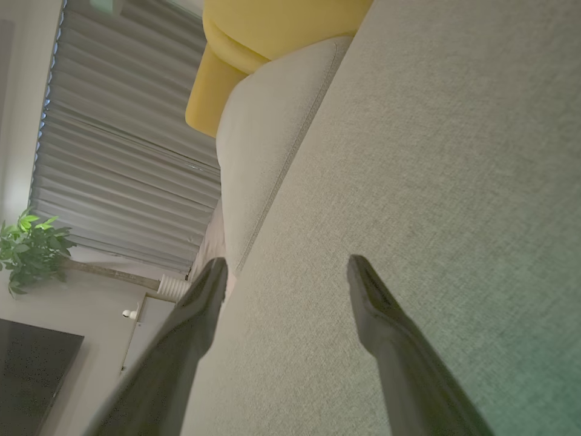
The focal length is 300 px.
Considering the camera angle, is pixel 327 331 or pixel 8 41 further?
pixel 8 41

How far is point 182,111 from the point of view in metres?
3.395

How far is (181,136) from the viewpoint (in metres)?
3.488

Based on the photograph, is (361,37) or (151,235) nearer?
(361,37)

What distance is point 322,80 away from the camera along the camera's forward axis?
553mm

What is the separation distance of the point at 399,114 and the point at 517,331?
0.154 meters

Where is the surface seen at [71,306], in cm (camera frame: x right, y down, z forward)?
(-217.6, 87.2, 281.3)

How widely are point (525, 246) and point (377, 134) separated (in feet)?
0.446

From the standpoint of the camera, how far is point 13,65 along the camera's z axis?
2.870 m

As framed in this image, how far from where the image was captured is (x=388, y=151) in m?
0.207

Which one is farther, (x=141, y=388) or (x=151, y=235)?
(x=151, y=235)

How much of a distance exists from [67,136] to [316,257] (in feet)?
13.103

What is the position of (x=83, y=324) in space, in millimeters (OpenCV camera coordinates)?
(-1967, 1008, 2684)

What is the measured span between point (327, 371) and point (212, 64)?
2.772 meters

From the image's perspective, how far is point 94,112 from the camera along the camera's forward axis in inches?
126.31

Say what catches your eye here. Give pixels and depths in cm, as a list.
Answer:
- plant (32,248): 277.0 cm

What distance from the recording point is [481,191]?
0.139 m

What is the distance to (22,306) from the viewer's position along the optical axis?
8.403 ft
